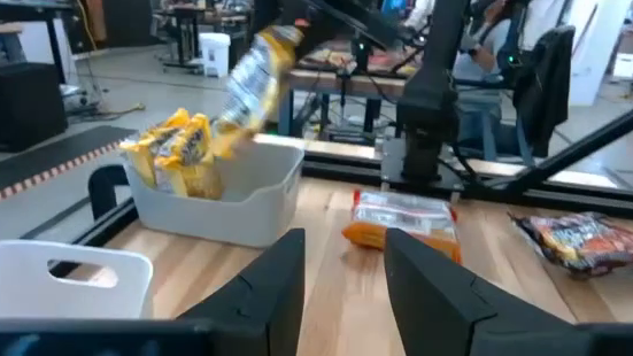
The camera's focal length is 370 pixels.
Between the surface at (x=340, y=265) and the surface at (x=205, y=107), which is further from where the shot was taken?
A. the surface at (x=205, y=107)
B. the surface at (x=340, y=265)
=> A.
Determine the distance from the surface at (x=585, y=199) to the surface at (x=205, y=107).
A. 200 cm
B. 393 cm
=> B.
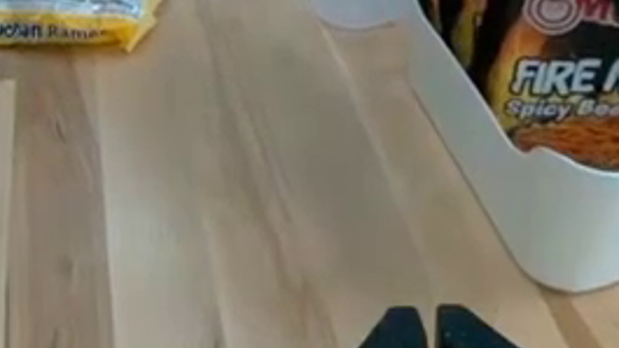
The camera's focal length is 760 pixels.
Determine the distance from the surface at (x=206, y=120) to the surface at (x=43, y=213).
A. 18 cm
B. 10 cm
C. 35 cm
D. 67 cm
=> B.
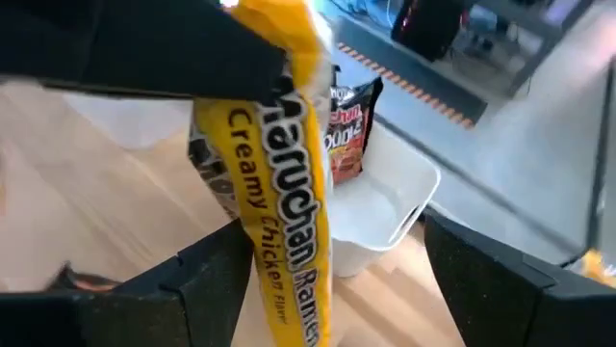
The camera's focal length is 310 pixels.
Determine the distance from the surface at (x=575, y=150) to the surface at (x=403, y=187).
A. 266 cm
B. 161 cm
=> A.
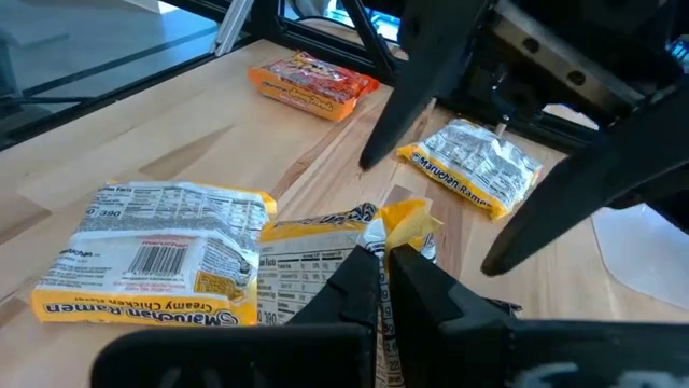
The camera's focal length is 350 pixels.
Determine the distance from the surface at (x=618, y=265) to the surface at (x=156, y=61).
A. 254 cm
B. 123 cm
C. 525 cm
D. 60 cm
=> D.
